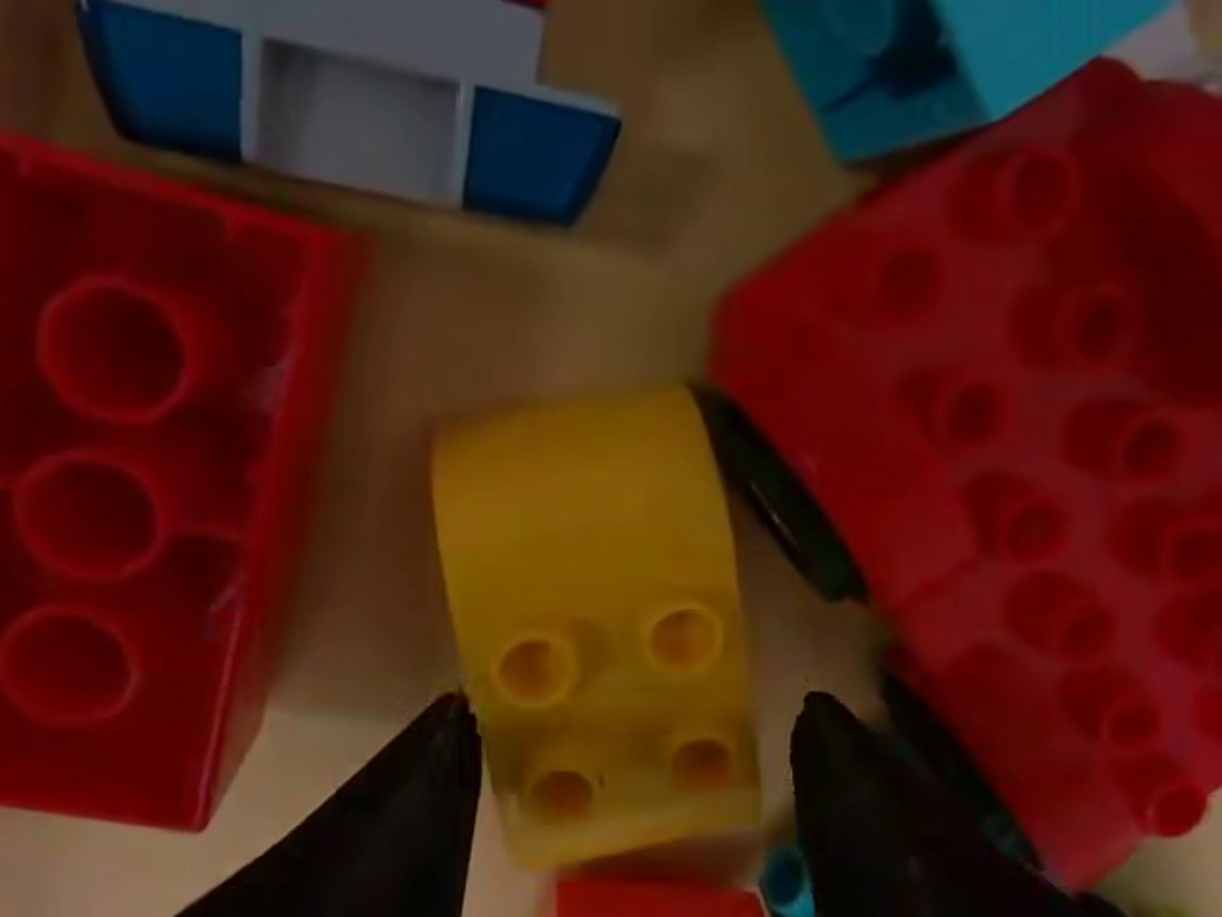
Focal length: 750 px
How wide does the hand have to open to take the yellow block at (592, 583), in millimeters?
31 millimeters

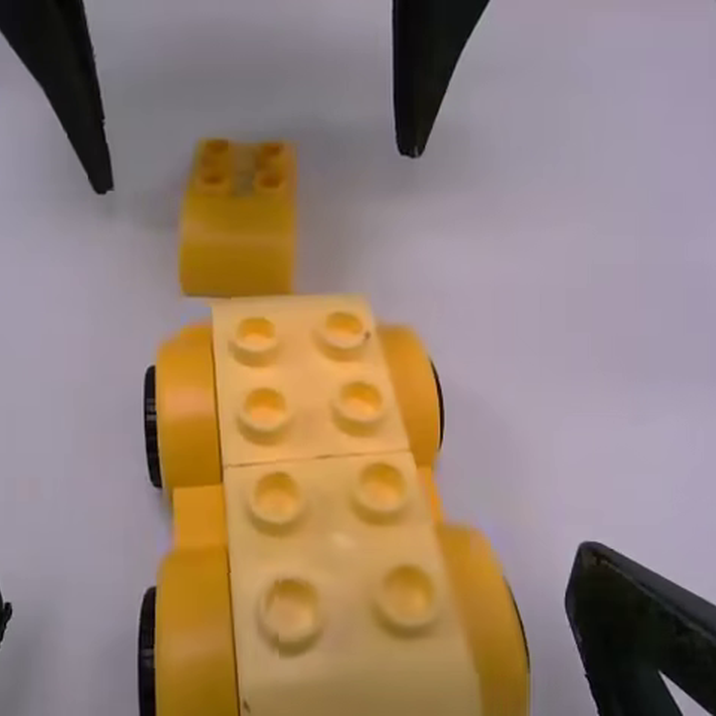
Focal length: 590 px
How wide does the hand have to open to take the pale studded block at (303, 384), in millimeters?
31 millimeters

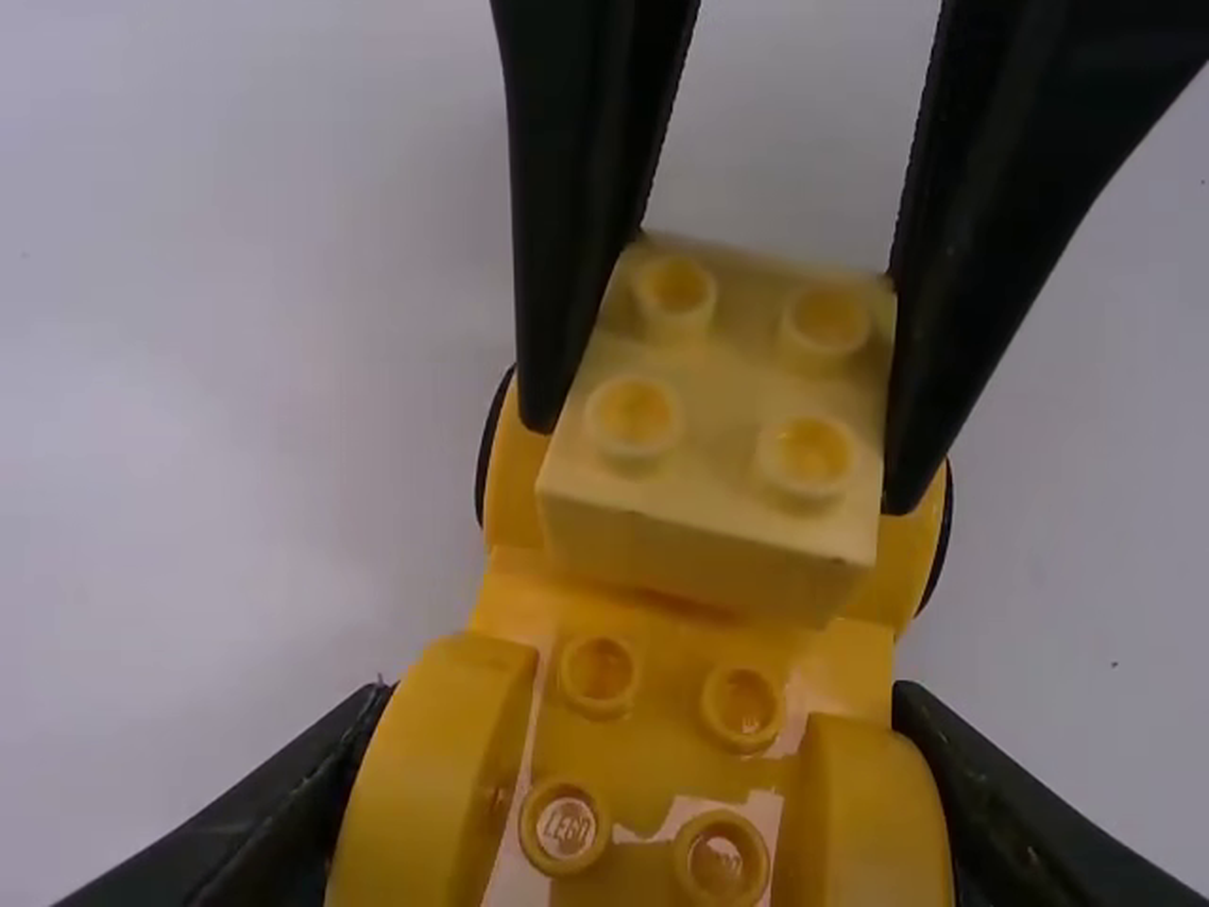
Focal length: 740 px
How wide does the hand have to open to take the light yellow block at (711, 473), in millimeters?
32 millimeters

